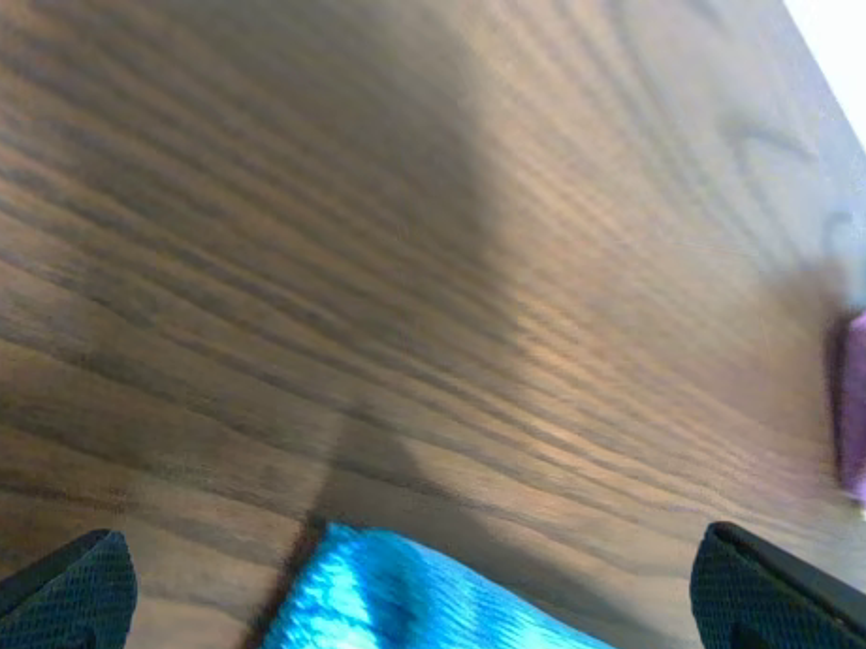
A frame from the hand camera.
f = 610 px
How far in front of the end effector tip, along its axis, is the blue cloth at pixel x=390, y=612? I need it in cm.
2.0
